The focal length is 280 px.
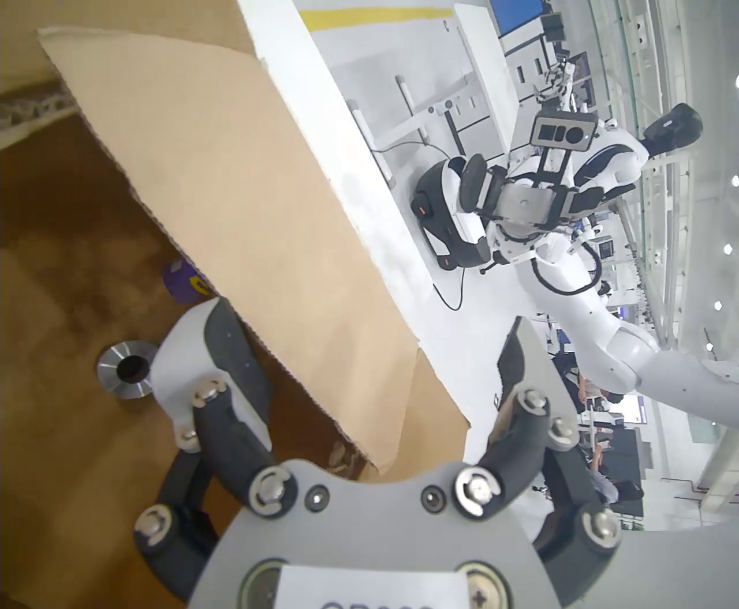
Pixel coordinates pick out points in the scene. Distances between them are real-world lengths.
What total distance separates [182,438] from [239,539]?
32mm

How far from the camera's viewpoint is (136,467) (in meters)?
0.20

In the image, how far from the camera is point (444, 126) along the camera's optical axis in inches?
92.28

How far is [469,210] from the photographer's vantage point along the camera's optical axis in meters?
0.30

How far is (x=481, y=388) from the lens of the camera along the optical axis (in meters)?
2.36

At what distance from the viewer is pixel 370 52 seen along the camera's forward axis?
1619 millimetres

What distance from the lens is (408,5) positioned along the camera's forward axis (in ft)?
6.95

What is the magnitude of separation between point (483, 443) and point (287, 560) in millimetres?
2659

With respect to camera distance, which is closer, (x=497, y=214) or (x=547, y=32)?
(x=497, y=214)

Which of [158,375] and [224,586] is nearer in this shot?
[224,586]

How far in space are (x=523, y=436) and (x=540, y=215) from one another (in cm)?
29.9

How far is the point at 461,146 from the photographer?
8.294 feet

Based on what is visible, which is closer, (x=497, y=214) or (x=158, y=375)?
(x=158, y=375)

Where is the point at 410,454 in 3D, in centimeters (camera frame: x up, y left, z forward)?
(-11.2, -2.5, 20.2)

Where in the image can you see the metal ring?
(128,370)

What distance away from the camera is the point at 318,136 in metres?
0.40

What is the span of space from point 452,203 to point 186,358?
5.708ft

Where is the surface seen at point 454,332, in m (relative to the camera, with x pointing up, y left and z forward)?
(-0.215, -0.593, 2.101)
